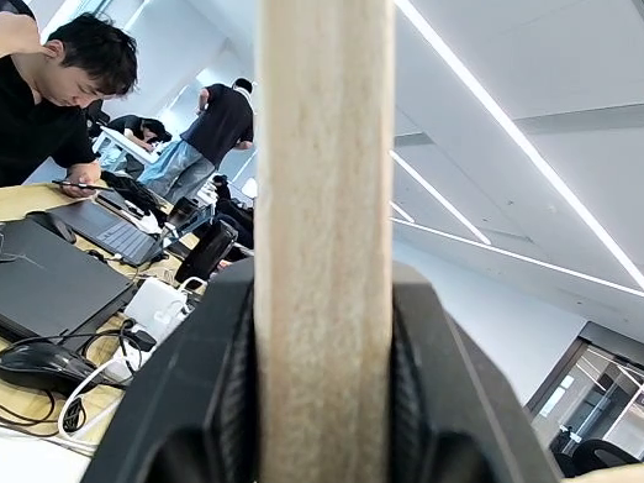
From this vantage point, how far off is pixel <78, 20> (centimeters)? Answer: 102.3
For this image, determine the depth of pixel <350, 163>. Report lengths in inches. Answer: 2.4
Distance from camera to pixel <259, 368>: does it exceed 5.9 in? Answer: No.
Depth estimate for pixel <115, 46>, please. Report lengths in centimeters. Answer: 103.8
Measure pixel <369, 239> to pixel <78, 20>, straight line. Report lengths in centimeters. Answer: 131.1
